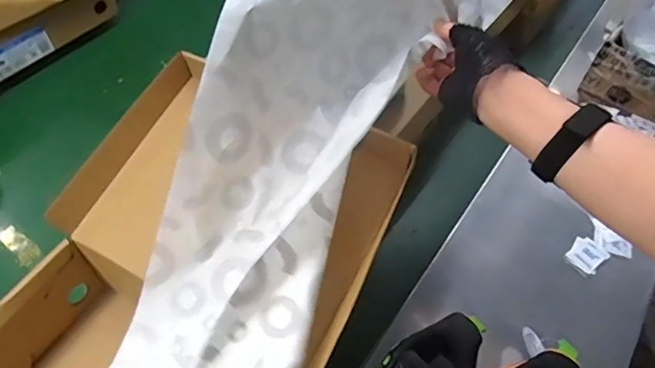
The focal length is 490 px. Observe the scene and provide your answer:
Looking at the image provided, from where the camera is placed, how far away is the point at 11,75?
0.811 meters

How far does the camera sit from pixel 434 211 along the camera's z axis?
26.23 inches

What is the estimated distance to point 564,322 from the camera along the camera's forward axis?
597mm

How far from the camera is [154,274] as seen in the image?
19.23 inches

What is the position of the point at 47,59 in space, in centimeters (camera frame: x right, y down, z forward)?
(-48.5, -21.6, 84.8)

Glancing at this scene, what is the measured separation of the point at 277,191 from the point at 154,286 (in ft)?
0.506

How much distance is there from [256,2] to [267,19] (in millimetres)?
17

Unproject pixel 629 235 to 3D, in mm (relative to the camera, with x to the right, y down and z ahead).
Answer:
(228, 39, 370)

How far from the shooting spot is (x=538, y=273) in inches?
24.45

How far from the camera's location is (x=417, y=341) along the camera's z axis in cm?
45.3

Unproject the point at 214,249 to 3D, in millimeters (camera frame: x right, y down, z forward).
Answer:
(-115, 66, 498)

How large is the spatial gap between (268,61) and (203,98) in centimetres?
6.9

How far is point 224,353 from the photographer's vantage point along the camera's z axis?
0.395m

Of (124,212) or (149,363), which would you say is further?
(124,212)

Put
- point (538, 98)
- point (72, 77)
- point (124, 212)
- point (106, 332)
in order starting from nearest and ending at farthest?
point (538, 98)
point (124, 212)
point (106, 332)
point (72, 77)

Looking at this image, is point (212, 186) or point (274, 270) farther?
point (212, 186)

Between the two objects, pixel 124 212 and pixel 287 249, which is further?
pixel 124 212

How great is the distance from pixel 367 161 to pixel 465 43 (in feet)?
0.500

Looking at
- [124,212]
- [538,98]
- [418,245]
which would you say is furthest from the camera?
[418,245]

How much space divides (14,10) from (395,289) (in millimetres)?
720

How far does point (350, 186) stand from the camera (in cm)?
53.6

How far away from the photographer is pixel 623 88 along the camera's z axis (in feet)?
2.429

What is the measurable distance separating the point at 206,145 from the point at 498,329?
43.9 cm
